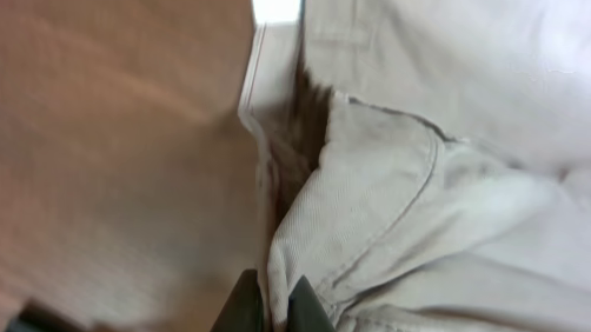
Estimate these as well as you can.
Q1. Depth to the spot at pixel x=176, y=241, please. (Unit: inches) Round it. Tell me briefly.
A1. The depth of the spot at pixel x=176, y=241 is 12in.

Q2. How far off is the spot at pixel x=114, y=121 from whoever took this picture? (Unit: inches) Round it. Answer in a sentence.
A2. The distance from the camera to the spot at pixel x=114, y=121 is 12in.

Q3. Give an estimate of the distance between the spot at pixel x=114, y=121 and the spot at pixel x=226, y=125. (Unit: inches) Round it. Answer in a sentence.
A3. The 3D distance between the spot at pixel x=114, y=121 and the spot at pixel x=226, y=125 comes to 3in.

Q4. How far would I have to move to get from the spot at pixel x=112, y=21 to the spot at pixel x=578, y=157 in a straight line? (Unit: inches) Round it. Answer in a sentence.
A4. The spot at pixel x=578, y=157 lies at a distance from the spot at pixel x=112, y=21 of about 16in.

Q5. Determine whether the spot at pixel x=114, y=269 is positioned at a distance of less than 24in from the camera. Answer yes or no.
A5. Yes.

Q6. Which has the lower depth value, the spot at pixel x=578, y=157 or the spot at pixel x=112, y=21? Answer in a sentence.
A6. Looking at the spot at pixel x=578, y=157 and the spot at pixel x=112, y=21, what sits nearer the lens is the spot at pixel x=112, y=21.

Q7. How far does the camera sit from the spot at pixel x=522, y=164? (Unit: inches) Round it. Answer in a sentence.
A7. The distance from the camera to the spot at pixel x=522, y=164 is 13in.

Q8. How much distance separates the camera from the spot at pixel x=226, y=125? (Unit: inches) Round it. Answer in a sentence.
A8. The picture puts the spot at pixel x=226, y=125 at a depth of 12in.

